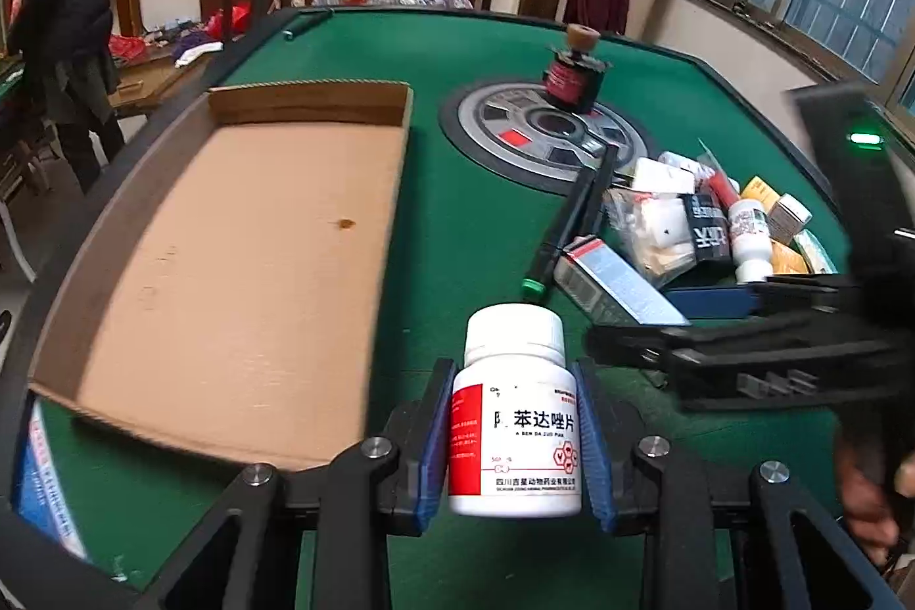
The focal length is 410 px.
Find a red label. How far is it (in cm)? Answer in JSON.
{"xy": [463, 470], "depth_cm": 8.8}
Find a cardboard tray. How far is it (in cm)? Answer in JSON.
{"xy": [211, 321], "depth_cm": 17.5}
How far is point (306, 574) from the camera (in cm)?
11.2
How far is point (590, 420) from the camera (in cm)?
9.1
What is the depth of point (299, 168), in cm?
27.1
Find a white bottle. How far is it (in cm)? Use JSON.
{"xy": [515, 417], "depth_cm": 9.2}
